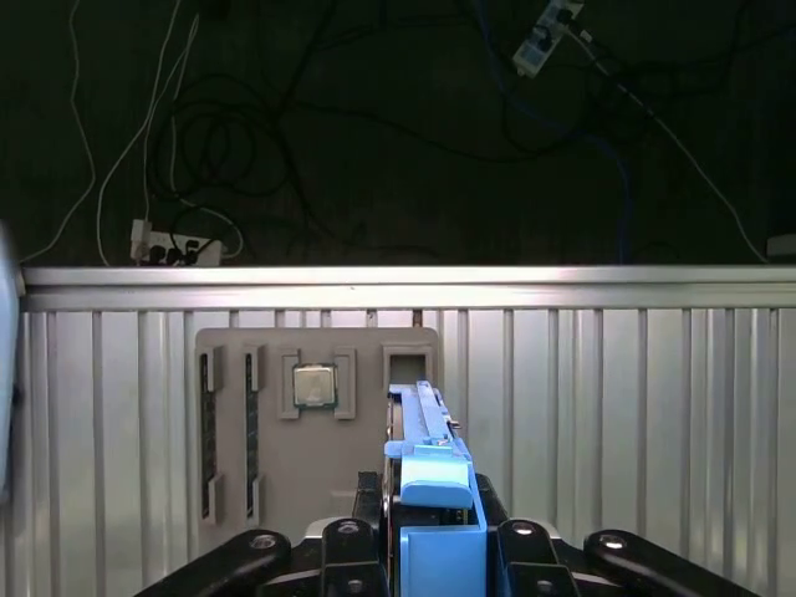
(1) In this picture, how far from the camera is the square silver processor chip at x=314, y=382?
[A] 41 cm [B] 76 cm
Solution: A
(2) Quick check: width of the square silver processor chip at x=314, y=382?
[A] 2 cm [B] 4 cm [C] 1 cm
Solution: B
